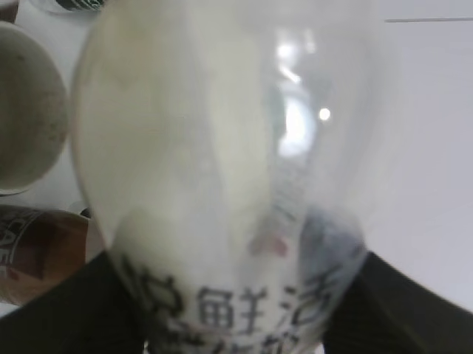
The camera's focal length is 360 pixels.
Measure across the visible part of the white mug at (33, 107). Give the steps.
Real size ~ 7.0 cm
Edge pixels: (33, 40), (33, 182)
Apparent size = 182 - 40 = 142 px
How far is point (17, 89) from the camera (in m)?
0.20
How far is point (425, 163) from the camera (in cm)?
39.2
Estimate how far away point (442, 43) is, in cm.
39.9
